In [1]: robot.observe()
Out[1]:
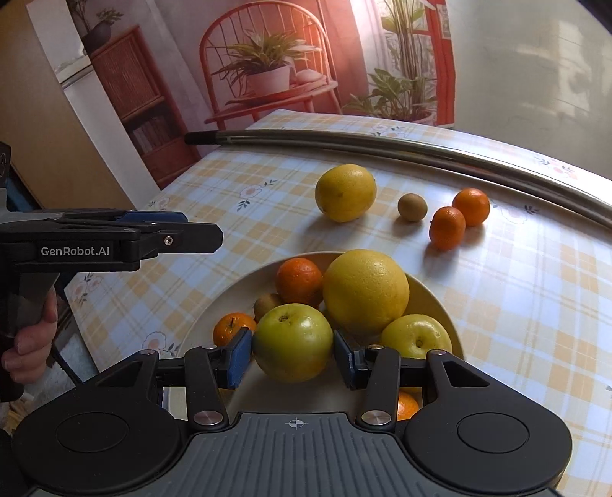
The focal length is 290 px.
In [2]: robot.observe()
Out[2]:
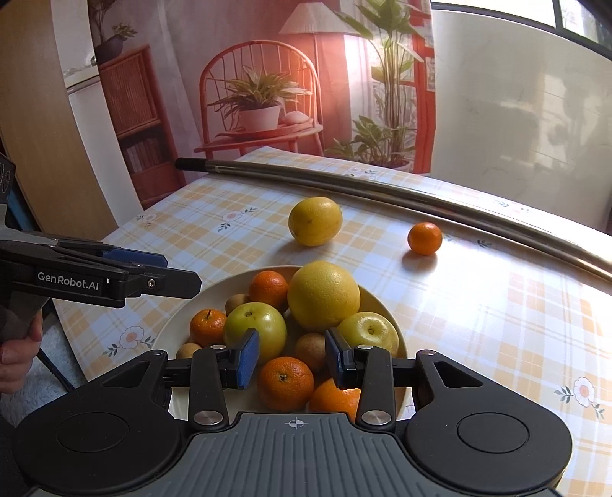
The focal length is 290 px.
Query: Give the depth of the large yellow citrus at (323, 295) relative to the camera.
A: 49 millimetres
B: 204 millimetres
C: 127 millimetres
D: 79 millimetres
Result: B: 204 millimetres
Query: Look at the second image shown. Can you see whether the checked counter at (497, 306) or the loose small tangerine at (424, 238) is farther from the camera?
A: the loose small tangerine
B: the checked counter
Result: A: the loose small tangerine
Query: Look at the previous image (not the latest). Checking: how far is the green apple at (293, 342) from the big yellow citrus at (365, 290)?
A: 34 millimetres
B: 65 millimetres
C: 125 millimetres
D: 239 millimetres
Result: B: 65 millimetres
